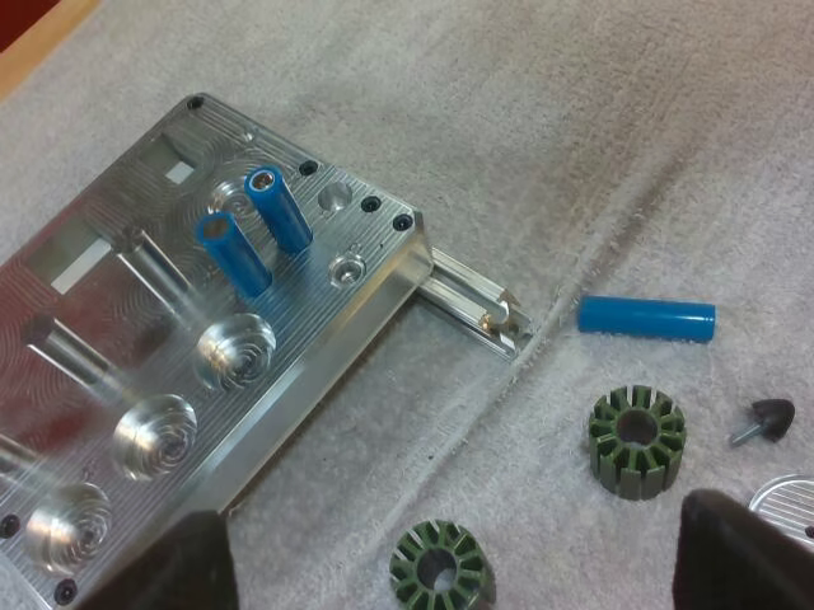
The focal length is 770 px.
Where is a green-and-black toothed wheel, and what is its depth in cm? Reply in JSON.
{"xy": [637, 432], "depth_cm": 33.9}
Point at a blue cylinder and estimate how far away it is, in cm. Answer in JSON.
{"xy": [267, 189], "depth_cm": 35.2}
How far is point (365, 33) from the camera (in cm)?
54.6
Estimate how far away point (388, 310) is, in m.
0.397
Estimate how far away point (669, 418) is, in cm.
33.2
